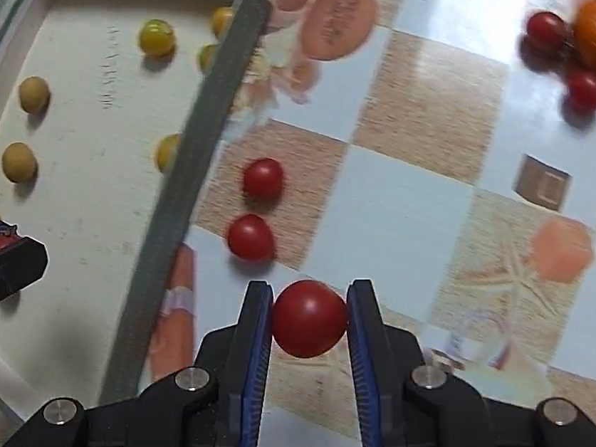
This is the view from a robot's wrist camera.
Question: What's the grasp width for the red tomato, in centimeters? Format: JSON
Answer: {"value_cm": 2.1}

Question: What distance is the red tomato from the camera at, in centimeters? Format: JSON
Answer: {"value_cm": 10.8}

